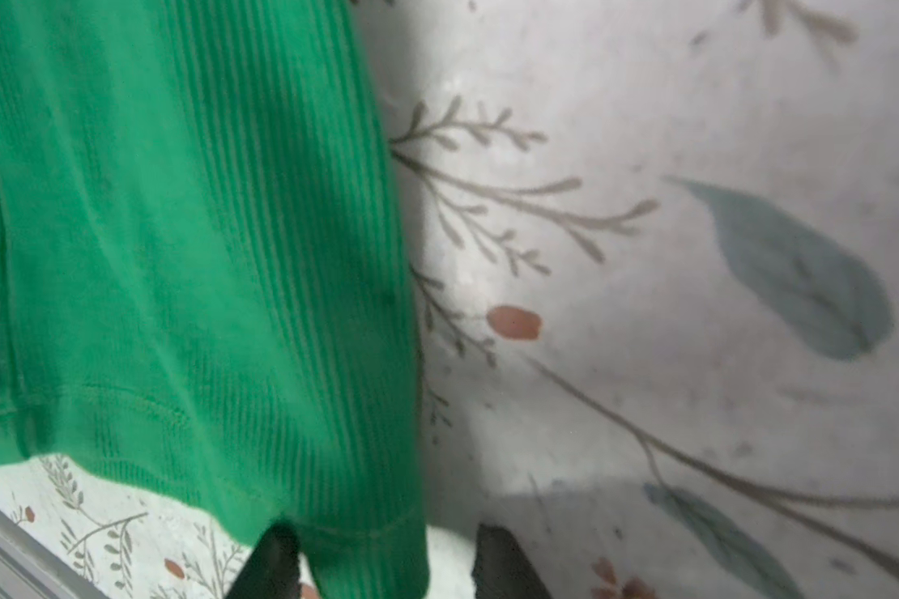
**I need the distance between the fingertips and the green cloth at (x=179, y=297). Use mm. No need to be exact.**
56 millimeters

